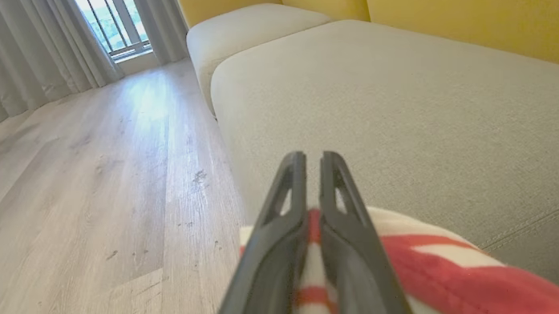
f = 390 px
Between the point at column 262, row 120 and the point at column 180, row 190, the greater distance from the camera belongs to the point at column 180, row 190.
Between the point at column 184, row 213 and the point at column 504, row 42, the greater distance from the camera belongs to the point at column 184, row 213.
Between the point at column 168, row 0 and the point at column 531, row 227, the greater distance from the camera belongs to the point at column 168, row 0.
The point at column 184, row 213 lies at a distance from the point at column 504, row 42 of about 96.0 cm.
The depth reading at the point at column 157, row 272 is 101.1 cm.
